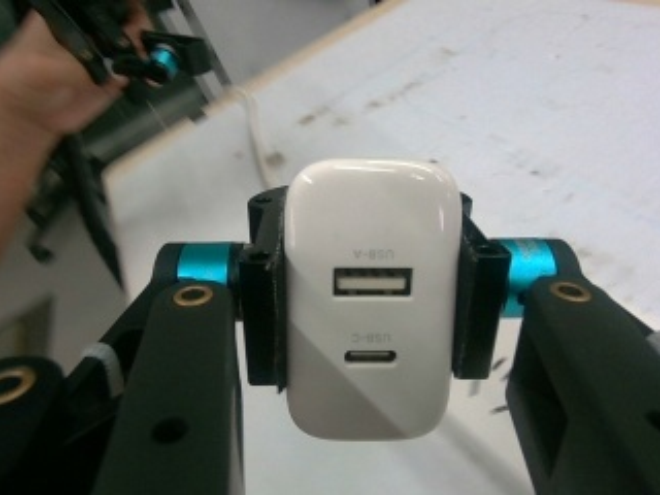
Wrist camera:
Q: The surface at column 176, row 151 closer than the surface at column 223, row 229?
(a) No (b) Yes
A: (a) No
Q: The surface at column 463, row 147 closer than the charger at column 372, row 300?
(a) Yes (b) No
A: (b) No
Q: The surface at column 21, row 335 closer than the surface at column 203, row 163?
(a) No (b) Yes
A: (a) No
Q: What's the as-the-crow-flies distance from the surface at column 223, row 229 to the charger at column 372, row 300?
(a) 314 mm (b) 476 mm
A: (a) 314 mm
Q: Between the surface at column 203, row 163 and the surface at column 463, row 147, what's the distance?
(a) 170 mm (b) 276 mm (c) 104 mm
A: (b) 276 mm
